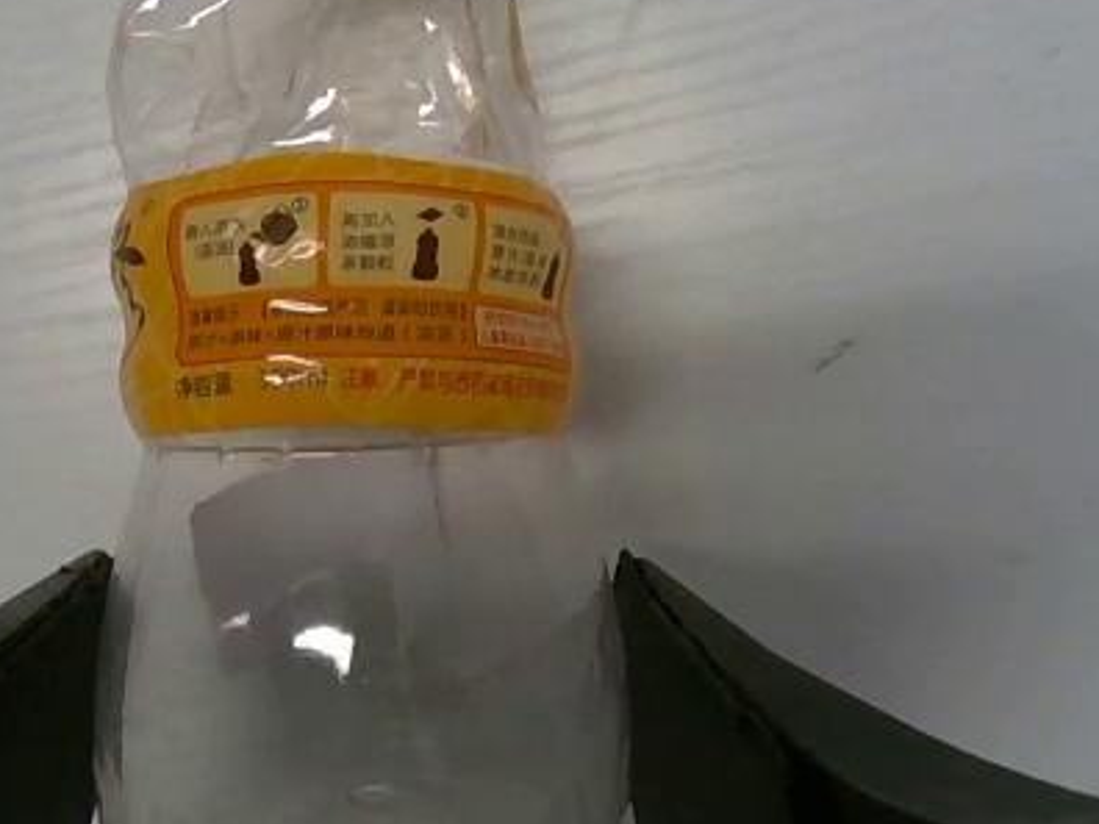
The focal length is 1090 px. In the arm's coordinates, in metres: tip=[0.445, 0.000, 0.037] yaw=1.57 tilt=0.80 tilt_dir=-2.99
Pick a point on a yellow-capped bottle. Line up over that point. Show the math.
Yellow-capped bottle: pixel (364, 725)
Spot straight below the gripper: (371, 584)
Error right in the image: about 0.005 m
Error up in the image: about -0.010 m
Image right, in the arm's axes = (cos(yaw), sin(yaw)) = (cos(1.57), sin(1.57)) = (0.001, 1.000)
Image up, in the arm's axes = (-sin(yaw), cos(yaw)) = (-1.000, 0.001)
Move = error right * image right + error up * image up = 0.005 * (0.001, 1.000) + (-0.010) * (-1.000, 0.001) = (0.010, 0.005) m
New position = tip + move = (0.445, 0.000) + (0.010, 0.005) = (0.455, 0.005) m
Length of the move = sqrt(0.010^2 + 0.005^2) = 0.011 m
Lined up to begin with (within 0.02 m)? 0.011 < 0.02, so yes
